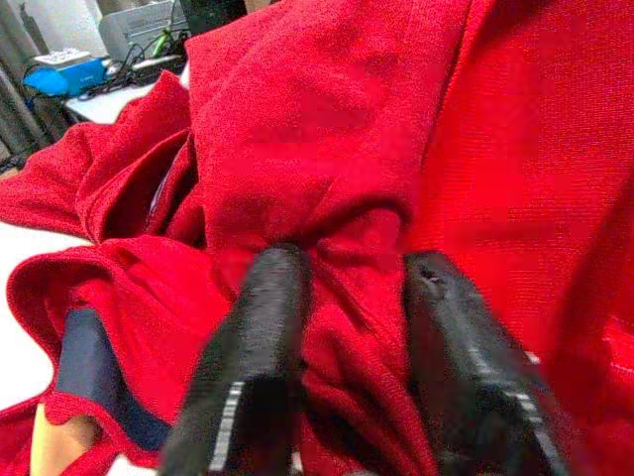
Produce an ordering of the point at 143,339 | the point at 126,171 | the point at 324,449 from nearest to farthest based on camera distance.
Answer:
1. the point at 324,449
2. the point at 143,339
3. the point at 126,171

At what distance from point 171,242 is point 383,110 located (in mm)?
71

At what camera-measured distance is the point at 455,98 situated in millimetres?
98

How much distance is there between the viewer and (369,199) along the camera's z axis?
9.5cm

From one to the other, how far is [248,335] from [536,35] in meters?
0.09

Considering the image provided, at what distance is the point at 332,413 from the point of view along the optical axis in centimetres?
7.8

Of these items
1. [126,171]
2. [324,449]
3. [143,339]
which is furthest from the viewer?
[126,171]

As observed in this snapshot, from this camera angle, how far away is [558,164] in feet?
0.31

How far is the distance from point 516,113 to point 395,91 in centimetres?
3.0

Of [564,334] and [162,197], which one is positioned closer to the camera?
[564,334]

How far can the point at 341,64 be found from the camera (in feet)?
0.33

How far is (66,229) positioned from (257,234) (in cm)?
13.1

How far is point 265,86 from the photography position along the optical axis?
103mm

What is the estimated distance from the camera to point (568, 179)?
0.09 meters

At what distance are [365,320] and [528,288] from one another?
0.151 feet

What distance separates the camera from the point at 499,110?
97 mm

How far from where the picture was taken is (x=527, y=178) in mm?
97

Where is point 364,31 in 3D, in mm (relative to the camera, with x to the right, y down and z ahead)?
(12, -53, 101)

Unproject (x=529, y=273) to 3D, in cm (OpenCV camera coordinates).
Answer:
(5.2, 0.9, 9.9)

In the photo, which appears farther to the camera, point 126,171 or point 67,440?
point 126,171

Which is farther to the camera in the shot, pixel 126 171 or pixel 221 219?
pixel 126 171

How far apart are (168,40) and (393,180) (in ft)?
3.59

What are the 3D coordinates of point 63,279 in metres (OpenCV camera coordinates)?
(-0.074, 0.012, 0.116)
